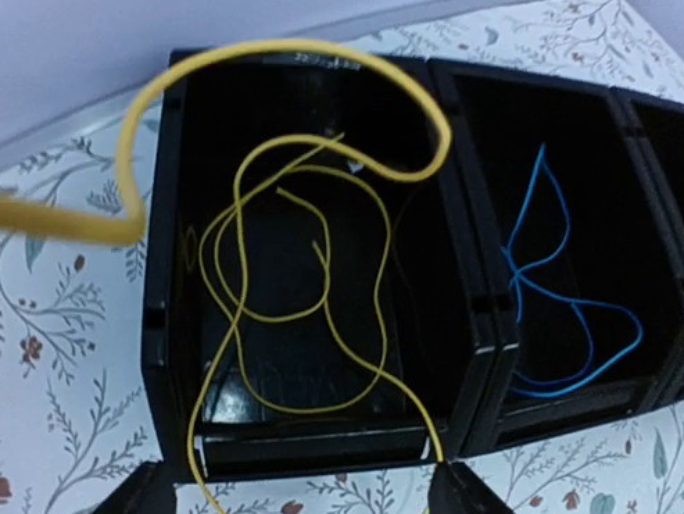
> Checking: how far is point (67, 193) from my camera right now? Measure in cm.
It's 23.4 centimetres away.
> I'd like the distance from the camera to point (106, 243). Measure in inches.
8.8 inches.
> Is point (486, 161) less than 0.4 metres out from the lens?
Yes.
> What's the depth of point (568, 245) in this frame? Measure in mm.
Looks like 275 millimetres.
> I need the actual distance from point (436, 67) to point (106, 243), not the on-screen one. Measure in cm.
Somewhere around 18.8 centimetres.
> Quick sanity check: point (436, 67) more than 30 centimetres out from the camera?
No.
